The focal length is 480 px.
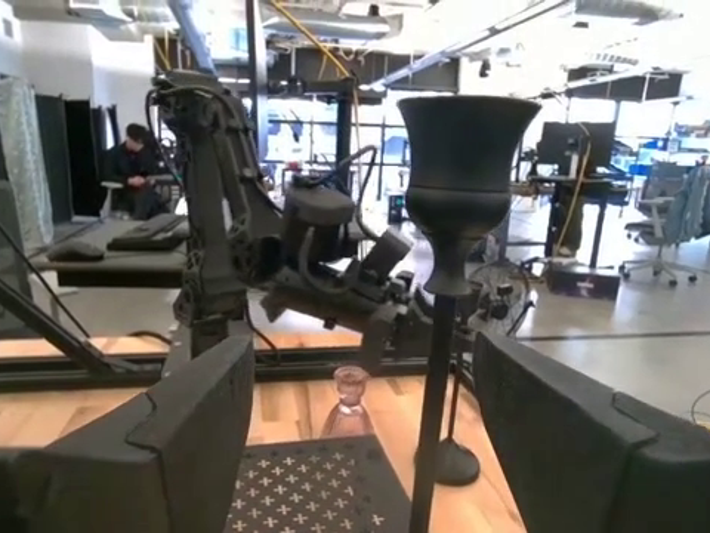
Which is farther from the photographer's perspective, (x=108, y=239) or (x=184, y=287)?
(x=108, y=239)

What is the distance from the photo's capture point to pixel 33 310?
1.969ft

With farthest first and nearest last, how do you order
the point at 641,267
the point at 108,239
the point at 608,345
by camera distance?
the point at 641,267
the point at 608,345
the point at 108,239

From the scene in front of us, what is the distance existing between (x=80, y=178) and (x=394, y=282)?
584.1 cm

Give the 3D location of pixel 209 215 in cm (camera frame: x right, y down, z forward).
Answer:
(-18.0, -6.3, 57.8)

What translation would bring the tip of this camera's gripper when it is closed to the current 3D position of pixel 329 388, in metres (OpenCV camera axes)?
(-0.041, 0.155, 0.573)

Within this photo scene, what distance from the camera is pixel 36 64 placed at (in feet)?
16.523

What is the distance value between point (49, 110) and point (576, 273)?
5.673m

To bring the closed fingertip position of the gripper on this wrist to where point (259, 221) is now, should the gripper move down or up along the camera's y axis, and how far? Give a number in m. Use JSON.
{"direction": "up", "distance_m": 0.068}

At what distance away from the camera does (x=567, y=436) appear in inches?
2.94

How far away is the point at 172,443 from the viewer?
59 millimetres

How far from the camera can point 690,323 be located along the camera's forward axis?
3749mm

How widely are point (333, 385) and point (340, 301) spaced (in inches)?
10.24

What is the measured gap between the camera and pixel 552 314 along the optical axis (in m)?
3.855

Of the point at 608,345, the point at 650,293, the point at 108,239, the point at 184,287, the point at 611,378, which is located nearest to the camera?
the point at 184,287

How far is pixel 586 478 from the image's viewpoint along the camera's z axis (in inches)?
2.78

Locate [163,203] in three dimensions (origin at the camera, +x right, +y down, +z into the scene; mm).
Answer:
(-1822, -596, 4428)

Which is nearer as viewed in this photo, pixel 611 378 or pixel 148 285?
pixel 148 285

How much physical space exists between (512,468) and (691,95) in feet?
21.302

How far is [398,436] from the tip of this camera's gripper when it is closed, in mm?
509

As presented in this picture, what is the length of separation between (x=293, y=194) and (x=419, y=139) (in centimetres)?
35.9

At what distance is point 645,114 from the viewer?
5.381 m

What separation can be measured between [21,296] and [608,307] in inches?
169.47

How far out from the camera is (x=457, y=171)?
0.108 metres

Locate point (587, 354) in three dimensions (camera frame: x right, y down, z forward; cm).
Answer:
(147.0, 55.9, 313.0)

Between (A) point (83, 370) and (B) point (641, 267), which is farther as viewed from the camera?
(B) point (641, 267)

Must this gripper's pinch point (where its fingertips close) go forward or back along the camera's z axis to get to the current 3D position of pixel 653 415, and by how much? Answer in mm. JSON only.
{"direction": "back", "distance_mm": 39}
